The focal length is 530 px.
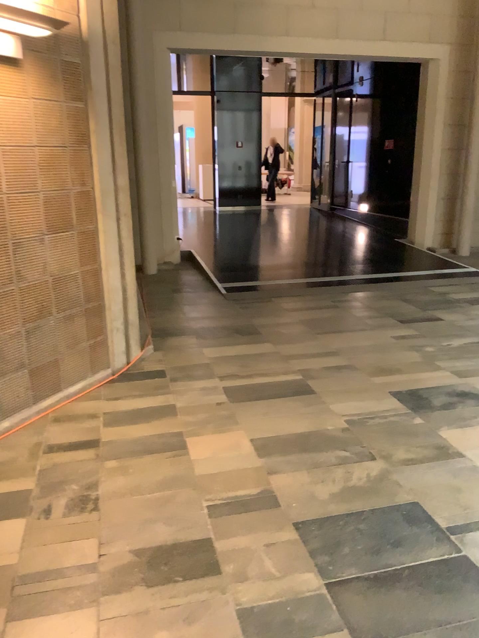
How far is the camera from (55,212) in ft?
10.4

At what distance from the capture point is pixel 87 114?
3.37m

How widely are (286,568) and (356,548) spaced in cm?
30

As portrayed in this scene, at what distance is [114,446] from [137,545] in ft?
2.71

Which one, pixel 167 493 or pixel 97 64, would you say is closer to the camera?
pixel 167 493

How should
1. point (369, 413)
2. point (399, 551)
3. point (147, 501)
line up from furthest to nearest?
point (369, 413) → point (147, 501) → point (399, 551)

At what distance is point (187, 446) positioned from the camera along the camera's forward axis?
2.88m

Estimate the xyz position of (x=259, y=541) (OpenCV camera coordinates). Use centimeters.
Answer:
(8, 91, 215)

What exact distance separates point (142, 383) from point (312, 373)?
3.97ft

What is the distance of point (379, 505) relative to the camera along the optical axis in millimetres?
2361

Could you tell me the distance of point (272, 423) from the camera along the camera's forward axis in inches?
123

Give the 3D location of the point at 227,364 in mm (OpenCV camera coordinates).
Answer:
(-102, 356, 4039)

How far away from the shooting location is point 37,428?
3.08m

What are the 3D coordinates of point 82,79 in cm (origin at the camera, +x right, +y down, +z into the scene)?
(-98, -148, 330)

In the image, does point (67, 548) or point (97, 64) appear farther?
point (97, 64)

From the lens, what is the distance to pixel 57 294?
3285 mm

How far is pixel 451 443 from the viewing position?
9.36 feet

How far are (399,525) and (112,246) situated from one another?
8.43 ft

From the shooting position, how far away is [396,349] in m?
4.30

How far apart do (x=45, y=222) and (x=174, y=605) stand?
221 cm

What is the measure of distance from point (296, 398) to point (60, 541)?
173 cm

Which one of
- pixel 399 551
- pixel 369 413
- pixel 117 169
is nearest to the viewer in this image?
pixel 399 551

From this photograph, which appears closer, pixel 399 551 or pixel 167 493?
pixel 399 551
